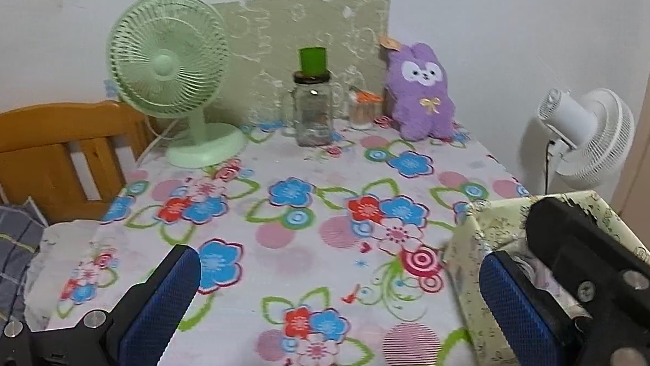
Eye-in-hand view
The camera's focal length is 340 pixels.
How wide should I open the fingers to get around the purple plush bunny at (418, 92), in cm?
13.1 cm

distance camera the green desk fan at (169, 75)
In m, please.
0.467 m

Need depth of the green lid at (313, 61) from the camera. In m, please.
0.597 m

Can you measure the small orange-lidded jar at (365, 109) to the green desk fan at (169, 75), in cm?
39.7 cm

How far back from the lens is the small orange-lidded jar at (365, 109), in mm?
704 mm

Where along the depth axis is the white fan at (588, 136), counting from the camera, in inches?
27.0 in

